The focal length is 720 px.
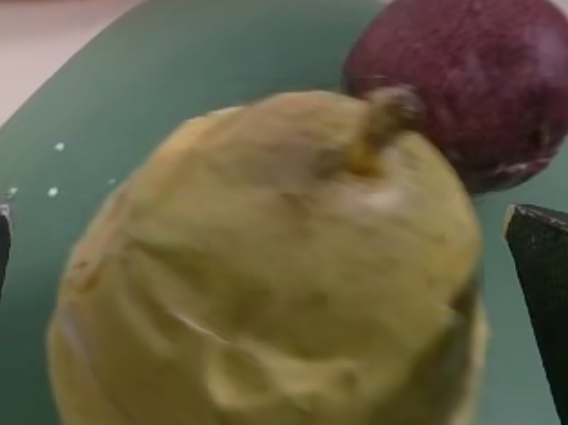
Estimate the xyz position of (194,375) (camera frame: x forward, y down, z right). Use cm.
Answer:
(8.3, 1.9, -1.0)

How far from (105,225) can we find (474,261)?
0.161 ft

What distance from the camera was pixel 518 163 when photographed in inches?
7.18

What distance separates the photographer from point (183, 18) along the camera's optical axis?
0.236 metres

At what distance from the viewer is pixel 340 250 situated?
85 millimetres

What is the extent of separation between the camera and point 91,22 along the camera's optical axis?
0.229m

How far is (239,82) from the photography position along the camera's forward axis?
0.220 m

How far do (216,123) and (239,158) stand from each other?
0.010 meters

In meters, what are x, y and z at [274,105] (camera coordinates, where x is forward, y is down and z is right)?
(0.098, -0.015, -0.002)

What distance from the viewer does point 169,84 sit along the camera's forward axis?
213 mm

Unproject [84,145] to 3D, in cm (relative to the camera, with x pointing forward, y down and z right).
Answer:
(19.2, -1.8, -5.5)

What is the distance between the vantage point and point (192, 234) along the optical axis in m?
0.085

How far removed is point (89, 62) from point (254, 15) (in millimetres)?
63

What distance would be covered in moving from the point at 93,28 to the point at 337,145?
161 millimetres

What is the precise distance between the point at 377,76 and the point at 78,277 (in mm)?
109

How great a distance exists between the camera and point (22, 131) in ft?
0.626

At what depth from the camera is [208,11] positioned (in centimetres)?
24.1
